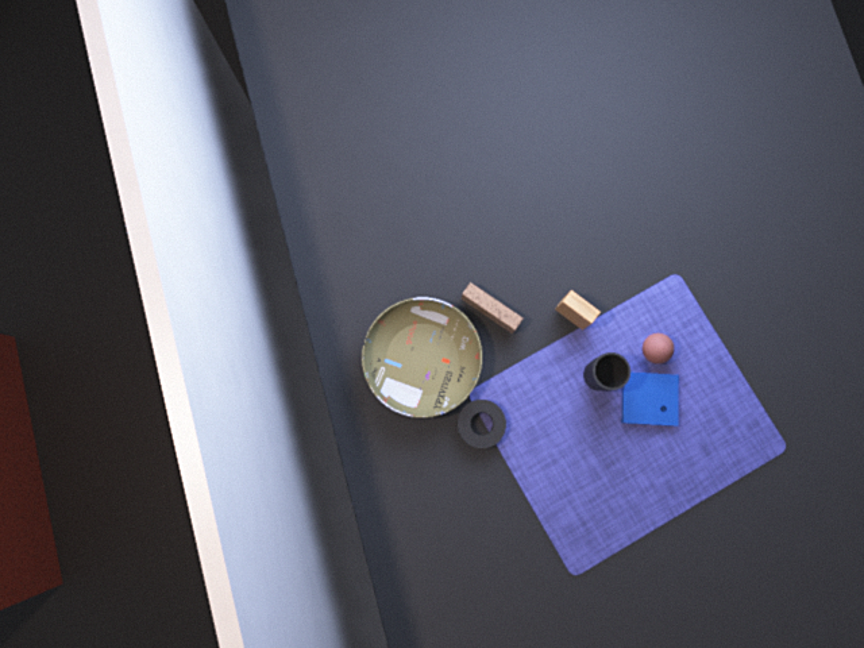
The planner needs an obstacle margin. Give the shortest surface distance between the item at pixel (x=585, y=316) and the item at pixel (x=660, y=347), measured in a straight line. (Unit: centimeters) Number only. 7.7
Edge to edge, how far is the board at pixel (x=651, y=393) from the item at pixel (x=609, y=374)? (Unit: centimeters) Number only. 1.0
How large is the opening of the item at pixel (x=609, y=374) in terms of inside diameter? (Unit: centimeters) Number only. 4.4
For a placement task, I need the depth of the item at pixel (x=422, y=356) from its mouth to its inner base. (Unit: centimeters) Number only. 4.0
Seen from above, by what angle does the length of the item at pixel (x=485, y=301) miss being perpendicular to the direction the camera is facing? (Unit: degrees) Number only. 35
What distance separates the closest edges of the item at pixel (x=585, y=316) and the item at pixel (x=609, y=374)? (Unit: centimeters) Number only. 4.3
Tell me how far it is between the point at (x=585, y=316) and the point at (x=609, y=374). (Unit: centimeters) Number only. 10.4
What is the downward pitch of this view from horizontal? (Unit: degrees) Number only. 82
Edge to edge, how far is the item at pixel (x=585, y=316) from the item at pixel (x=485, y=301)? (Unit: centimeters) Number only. 5.3
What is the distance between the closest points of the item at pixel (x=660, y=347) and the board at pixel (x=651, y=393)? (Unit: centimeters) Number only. 1.4
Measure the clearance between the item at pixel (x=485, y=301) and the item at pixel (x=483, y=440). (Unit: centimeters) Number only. 10.1
